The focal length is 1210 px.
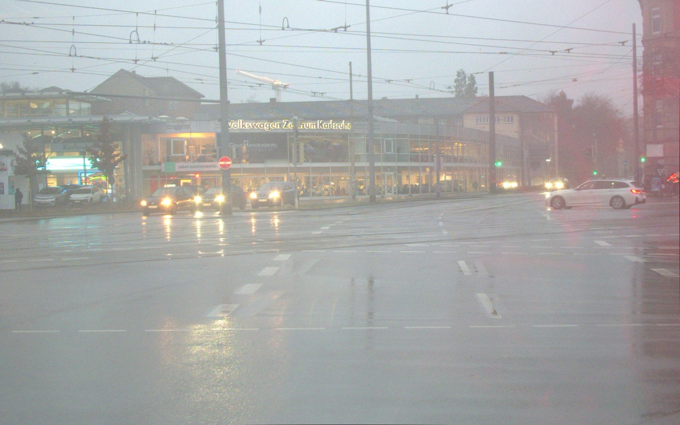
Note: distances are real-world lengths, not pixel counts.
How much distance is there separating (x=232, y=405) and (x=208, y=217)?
48.8m

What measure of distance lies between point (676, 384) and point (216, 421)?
12.4 feet

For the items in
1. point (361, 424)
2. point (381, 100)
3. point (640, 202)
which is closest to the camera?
point (361, 424)

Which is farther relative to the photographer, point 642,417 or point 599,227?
point 599,227

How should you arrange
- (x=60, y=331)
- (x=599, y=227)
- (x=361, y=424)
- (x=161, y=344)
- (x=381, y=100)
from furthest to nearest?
(x=381, y=100) → (x=599, y=227) → (x=60, y=331) → (x=161, y=344) → (x=361, y=424)

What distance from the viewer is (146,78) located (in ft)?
185

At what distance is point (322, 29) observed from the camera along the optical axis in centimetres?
5670

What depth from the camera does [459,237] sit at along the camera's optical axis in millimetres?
29964

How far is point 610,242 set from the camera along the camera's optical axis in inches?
1104

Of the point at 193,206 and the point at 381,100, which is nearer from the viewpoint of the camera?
the point at 193,206

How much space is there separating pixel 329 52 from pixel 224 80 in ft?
16.8

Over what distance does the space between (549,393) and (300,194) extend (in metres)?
48.4

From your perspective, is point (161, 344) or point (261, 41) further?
point (261, 41)

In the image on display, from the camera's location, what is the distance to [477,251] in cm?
2520

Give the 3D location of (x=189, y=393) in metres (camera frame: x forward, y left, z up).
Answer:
(9.02, 1.10, -1.37)

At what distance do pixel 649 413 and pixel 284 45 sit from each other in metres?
49.6

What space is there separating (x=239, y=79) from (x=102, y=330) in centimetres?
4463

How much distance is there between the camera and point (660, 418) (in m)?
8.10

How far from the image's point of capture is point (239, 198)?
57.3 meters

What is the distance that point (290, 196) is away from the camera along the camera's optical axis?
57.3 metres

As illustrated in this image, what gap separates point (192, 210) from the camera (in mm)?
57163

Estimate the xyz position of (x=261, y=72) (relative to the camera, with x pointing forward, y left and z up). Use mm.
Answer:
(56965, 3555, 6340)

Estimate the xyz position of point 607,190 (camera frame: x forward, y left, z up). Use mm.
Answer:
(56870, -12654, 832)
